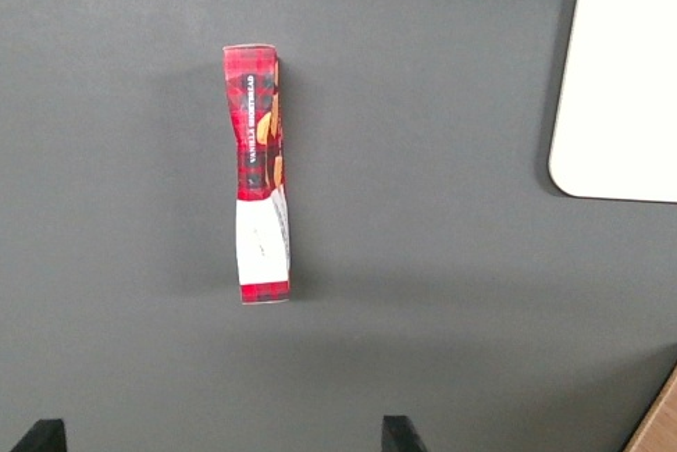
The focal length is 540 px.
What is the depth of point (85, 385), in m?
0.60
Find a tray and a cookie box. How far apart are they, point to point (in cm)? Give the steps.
Tray: at (638, 60), depth ≈ 50.3 cm
Cookie box: at (259, 173), depth ≈ 44.4 cm
Gap in the image plane ≈ 37.4 cm
Depth gap = 50.3 - 44.4 = 5.9 cm
Distance = sqrt(gap in the image plane^2 + depth gap^2) = sqrt(37.4^2 + 5.9^2) = 37.9 cm
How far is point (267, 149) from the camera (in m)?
0.45
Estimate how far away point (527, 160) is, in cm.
53.0
